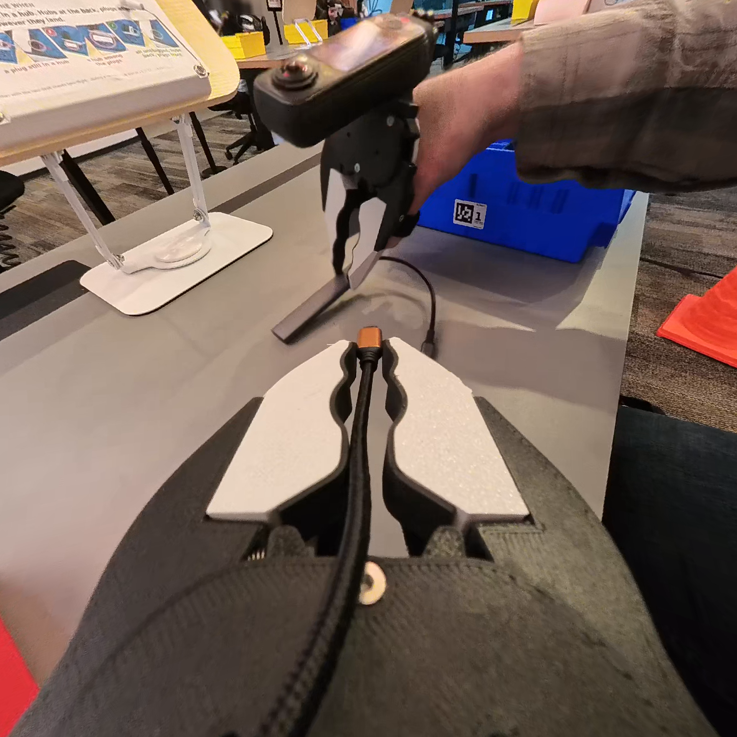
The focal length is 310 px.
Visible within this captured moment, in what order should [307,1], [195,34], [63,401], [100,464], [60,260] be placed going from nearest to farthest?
[100,464] → [63,401] → [195,34] → [60,260] → [307,1]

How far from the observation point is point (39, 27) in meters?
0.273

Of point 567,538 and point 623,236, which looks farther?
point 623,236

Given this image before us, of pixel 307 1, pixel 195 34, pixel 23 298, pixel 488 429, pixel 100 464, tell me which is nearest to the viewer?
pixel 488 429

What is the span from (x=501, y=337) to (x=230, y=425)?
0.263m

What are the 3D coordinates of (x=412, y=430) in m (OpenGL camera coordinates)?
(0.012, -0.016, -0.082)

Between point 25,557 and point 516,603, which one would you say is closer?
point 516,603

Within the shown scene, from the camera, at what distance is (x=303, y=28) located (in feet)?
6.925

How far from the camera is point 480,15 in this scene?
3977 millimetres

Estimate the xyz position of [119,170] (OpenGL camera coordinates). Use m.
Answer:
(-2.492, 1.984, -3.100)

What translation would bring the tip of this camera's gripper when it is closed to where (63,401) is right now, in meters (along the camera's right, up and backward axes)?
(-0.277, -0.041, -0.138)

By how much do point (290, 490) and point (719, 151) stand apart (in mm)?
348

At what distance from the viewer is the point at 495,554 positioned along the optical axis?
56 mm

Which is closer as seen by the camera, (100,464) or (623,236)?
(100,464)

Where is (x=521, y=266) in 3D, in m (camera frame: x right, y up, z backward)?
(0.176, 0.117, -0.355)

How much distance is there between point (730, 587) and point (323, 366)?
294 millimetres

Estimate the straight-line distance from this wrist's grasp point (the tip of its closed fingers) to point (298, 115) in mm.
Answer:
131

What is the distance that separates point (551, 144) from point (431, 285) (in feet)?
0.494

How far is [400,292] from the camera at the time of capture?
0.343 m

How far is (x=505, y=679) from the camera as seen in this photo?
0.040 metres

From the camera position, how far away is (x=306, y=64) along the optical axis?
16.8 cm

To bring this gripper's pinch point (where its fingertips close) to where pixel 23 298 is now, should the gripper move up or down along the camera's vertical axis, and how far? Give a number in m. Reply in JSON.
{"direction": "up", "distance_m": 0.079}

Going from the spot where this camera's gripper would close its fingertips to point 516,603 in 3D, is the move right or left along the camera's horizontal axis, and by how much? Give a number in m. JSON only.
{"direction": "right", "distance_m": 0.022}

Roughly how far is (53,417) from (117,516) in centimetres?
13.3

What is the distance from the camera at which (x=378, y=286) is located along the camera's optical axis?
354mm

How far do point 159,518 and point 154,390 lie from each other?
0.267 meters

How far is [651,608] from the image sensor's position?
0.212 meters
